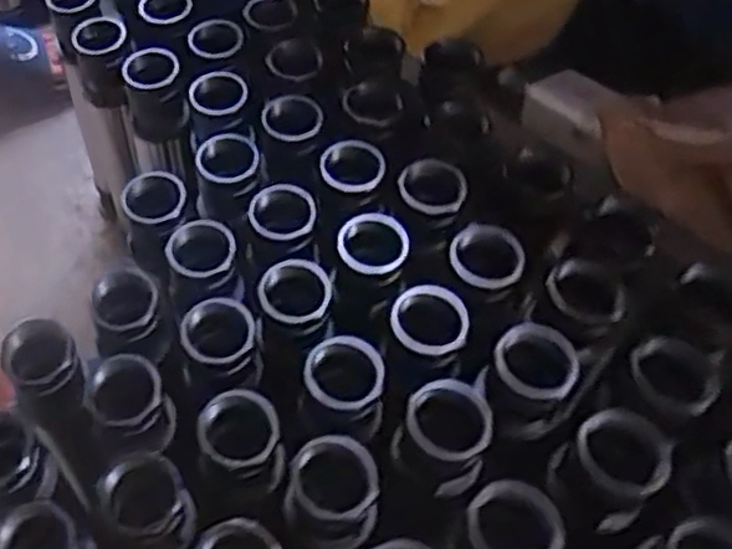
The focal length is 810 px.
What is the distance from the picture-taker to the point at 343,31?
0.79 metres

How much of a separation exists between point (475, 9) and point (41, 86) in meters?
0.64

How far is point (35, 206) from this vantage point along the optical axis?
1064mm

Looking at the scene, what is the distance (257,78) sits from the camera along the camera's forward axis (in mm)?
781

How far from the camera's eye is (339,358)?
59.6cm

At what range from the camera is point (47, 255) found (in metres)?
1.03

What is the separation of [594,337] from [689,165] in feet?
1.18

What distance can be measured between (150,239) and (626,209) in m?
0.39

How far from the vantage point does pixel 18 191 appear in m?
1.07

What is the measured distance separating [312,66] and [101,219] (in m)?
0.46

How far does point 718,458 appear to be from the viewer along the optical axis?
599 mm

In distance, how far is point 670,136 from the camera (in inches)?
36.05

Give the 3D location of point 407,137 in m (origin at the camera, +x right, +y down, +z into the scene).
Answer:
(0.030, -0.127, 0.742)

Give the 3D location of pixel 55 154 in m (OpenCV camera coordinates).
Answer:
(-0.458, -0.178, 1.104)

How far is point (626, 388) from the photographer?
0.67m

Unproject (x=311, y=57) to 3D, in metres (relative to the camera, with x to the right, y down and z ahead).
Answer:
(-0.057, -0.210, 0.760)
